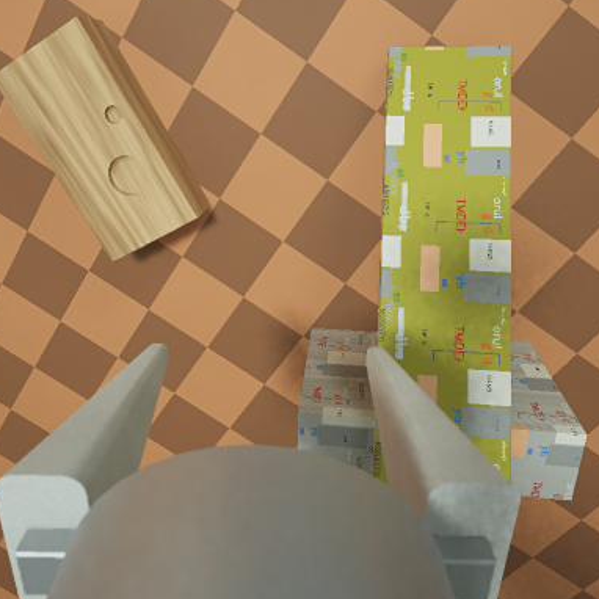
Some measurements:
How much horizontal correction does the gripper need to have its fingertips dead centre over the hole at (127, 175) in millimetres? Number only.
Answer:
96
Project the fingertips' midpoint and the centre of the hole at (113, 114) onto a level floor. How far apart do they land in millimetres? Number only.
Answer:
114
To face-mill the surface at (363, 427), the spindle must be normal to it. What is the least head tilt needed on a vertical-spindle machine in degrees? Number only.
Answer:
0
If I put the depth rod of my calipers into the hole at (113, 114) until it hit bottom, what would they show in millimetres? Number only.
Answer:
4
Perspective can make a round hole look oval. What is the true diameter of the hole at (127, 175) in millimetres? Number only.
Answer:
21
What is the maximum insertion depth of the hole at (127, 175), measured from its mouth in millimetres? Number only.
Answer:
4
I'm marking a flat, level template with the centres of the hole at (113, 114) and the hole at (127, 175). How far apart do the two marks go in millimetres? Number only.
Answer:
31
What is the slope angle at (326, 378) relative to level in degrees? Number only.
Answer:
90
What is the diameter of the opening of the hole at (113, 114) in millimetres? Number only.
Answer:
9
